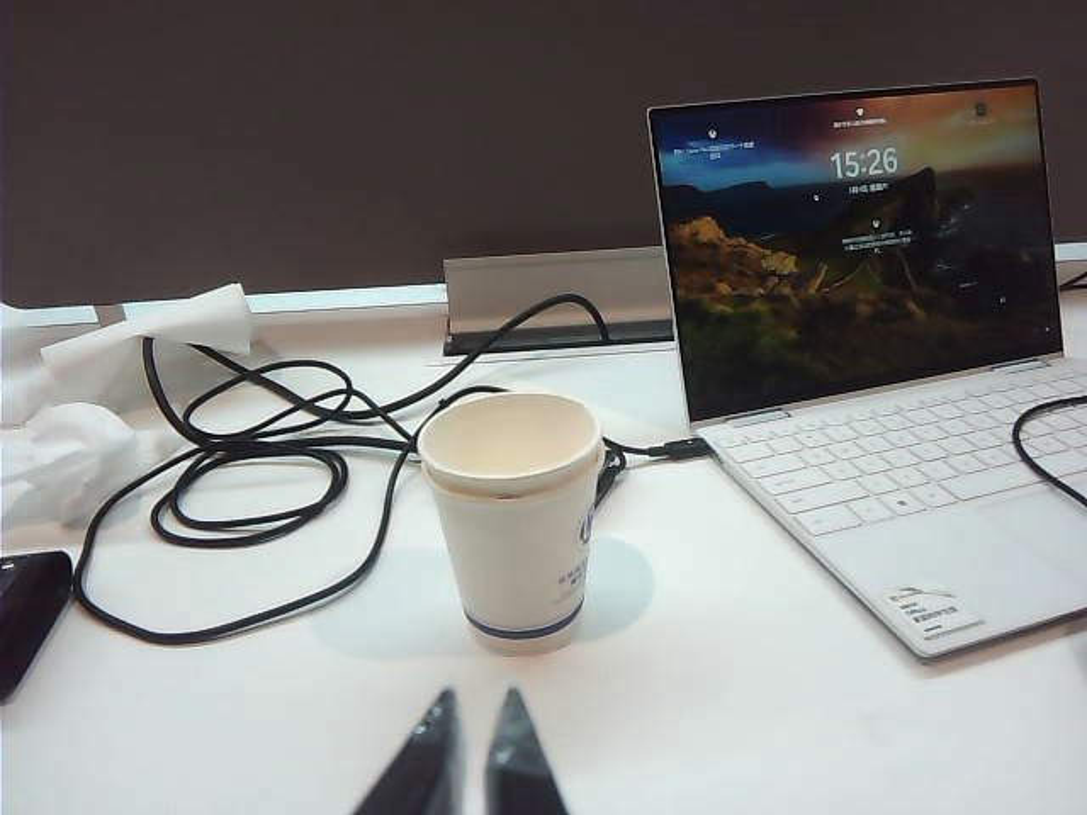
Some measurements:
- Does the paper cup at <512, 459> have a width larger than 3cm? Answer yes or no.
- yes
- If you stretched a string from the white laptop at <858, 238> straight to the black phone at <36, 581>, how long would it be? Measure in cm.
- approximately 49.9cm
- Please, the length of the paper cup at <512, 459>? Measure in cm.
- approximately 11.0cm
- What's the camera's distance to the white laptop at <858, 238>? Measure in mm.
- approximately 508mm
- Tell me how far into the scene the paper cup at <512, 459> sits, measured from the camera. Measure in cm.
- approximately 33.9cm
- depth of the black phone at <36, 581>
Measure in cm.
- approximately 35.0cm
